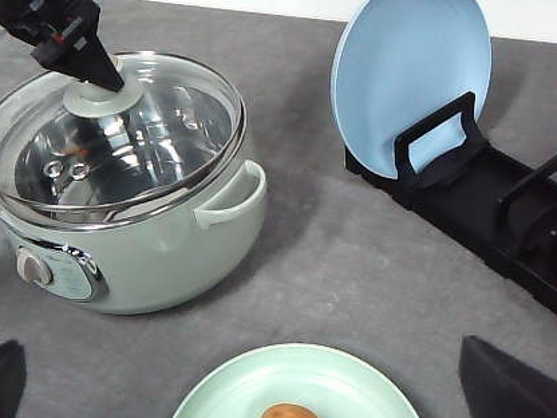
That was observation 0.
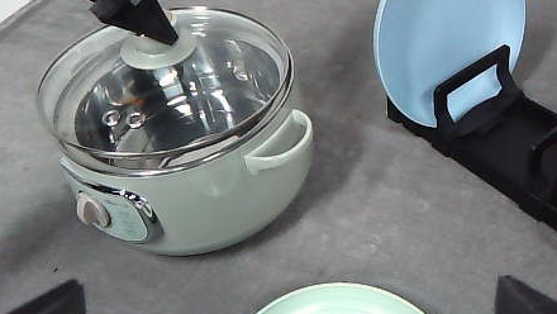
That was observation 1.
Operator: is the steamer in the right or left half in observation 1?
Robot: left
